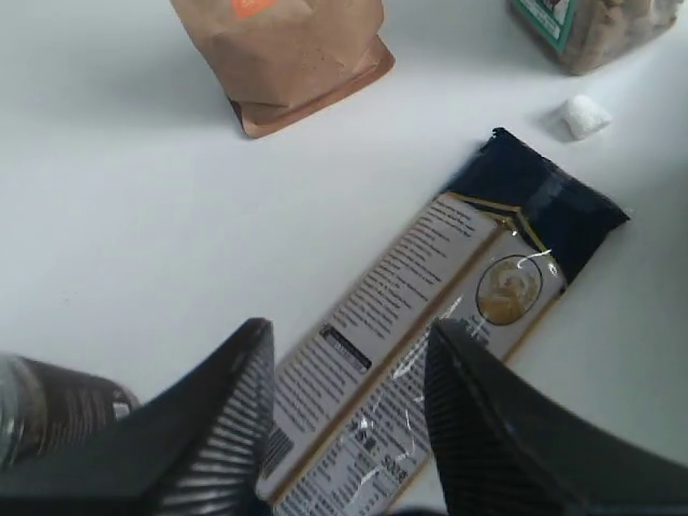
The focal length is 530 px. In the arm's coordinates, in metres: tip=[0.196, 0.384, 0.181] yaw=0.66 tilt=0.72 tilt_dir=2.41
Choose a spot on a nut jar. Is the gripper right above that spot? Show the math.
Nut jar: at (589, 22)
Going straight down, the gripper lands at: (389, 410)
Offset right in the picture: about 0.131 m
Offset up in the picture: about 0.235 m
Picture right, in the arm's axes = (cos(yaw), sin(yaw)) = (cos(0.66), sin(0.66)) = (0.790, 0.613)
Picture up, in the arm's axes = (-sin(yaw), cos(yaw)) = (-0.613, 0.790)
Move = offset right * picture right + offset up * picture up = 0.131 * (0.790, 0.613) + 0.235 * (-0.613, 0.790) = (-0.041, 0.266) m
Goal = tip + move = (0.196, 0.384) + (-0.041, 0.266) = (0.155, 0.650) m
Distance to move = sqrt((-0.041)^2 + 0.266^2) = 0.269 m
Lined up (within 0.02 m)? 0.269 >= 0.02, so no
